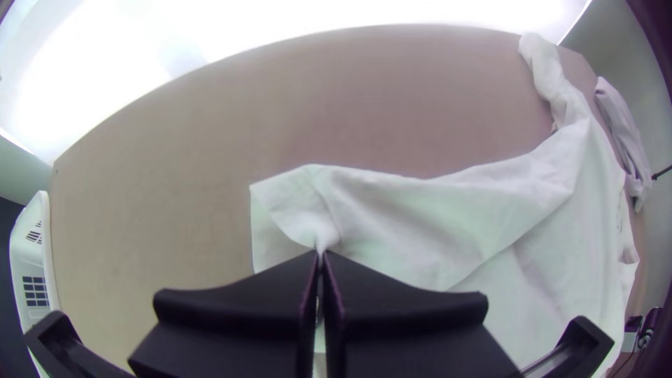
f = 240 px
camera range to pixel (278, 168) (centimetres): 18
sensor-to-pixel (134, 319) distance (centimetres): 15
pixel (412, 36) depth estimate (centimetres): 22
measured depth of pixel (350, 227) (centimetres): 15
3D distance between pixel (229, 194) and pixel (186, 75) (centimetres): 16
